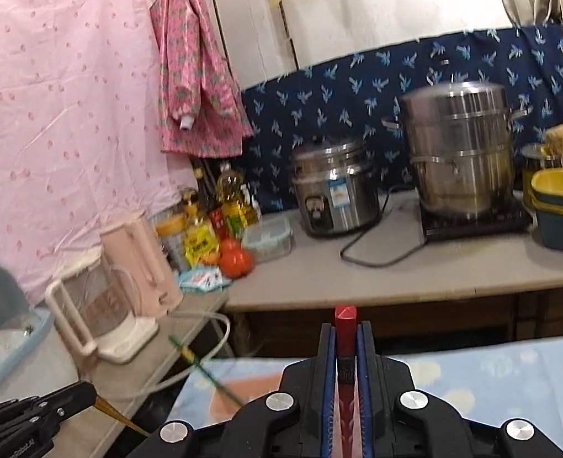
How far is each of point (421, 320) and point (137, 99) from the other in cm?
114.8

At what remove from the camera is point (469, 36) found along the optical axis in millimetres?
830

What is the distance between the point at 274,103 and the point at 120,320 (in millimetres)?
879

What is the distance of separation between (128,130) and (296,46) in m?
0.679

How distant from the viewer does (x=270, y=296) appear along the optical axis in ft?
2.562

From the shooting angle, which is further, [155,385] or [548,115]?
[548,115]

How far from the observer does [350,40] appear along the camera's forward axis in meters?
1.091

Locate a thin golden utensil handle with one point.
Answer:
(122, 419)

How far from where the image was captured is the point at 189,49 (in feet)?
3.417

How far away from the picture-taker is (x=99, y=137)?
0.939m

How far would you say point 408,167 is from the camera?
113.1 cm

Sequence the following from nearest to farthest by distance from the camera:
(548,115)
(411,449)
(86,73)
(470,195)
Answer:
(411,449) < (470,195) < (548,115) < (86,73)

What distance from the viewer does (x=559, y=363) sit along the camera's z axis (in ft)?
1.135

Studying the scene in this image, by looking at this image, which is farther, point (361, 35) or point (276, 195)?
point (276, 195)

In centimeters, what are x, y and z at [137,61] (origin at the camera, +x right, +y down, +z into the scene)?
(-55.4, -60.6, 107.0)

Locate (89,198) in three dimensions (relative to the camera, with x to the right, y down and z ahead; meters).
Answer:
(-0.574, -0.097, 0.894)

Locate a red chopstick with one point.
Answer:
(346,321)

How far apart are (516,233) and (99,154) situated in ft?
3.894

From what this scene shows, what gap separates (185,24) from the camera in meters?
1.027
